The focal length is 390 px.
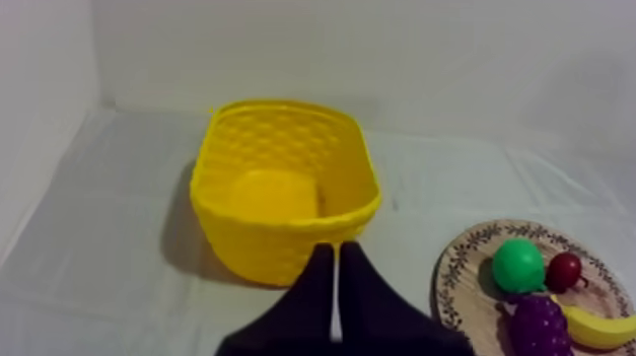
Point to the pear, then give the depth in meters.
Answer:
(518,264), 0.417 meters

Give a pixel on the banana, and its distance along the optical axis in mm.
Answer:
(605, 331), 354 mm

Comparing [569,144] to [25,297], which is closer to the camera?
[25,297]

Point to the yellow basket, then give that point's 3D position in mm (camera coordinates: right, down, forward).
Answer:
[284,201], at (-45, 32, 534)

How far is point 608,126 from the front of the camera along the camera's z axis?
2.395 feet

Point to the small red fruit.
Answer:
[564, 273]

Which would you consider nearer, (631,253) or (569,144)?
(631,253)

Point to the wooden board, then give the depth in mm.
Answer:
[449, 279], 447 mm

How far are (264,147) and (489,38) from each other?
437 mm

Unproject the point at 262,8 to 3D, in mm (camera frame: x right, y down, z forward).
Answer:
(-90, -269, 579)

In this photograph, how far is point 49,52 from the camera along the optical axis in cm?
45.4

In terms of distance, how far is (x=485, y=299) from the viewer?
0.434 meters

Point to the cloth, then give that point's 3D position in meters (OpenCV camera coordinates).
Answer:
(108, 236), at (-0.264, 0.074, 0.440)

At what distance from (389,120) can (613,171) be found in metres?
0.580

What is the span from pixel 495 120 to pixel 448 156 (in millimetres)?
142

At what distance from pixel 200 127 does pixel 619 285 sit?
732 mm

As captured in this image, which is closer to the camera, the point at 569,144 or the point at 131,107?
the point at 131,107

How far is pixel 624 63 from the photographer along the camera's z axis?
63.5cm

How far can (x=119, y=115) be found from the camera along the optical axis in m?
0.654

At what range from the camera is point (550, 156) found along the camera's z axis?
74.2 centimetres

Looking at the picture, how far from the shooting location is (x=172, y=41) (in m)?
0.599

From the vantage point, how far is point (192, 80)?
0.642 m

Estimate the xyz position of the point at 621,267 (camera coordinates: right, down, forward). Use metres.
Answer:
(0.504, 0.150, 0.496)
